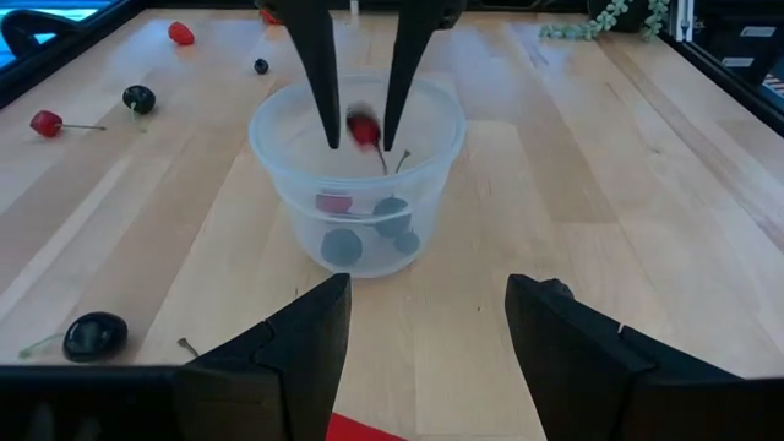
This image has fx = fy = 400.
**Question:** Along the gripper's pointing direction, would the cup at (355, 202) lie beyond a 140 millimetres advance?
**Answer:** No

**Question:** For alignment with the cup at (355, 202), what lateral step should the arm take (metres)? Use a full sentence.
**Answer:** The side-to-side move that centers the gripper on the cup at (355, 202) is 0.027 metres to the left.

